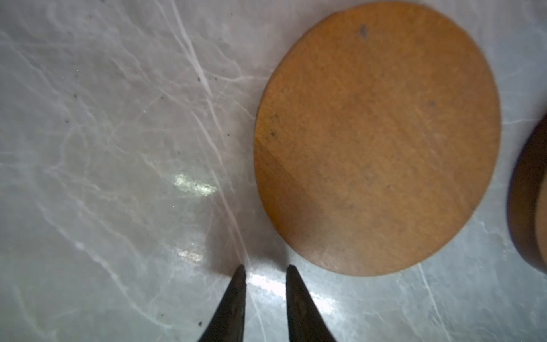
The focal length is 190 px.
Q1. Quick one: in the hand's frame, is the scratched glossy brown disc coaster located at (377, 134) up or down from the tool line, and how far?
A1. 6.2 centimetres up

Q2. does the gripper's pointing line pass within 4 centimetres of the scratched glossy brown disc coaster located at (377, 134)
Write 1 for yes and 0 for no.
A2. 0

